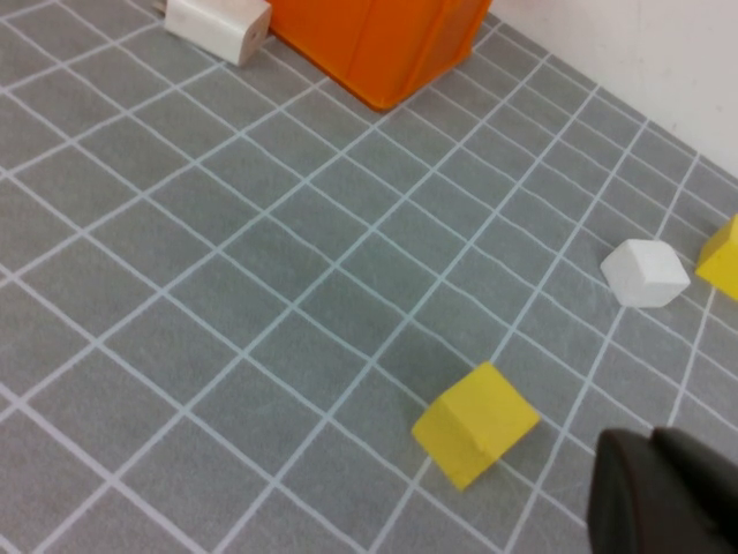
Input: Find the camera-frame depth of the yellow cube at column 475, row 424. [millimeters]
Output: 291 millimeters.
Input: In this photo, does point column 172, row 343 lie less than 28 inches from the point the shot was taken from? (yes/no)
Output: Yes.
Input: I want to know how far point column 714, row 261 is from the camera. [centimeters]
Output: 45.4 centimeters.
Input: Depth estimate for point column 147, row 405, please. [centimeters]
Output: 28.7 centimeters.
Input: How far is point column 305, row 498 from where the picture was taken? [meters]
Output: 0.284 meters.
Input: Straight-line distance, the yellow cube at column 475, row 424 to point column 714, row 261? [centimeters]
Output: 25.3 centimeters.
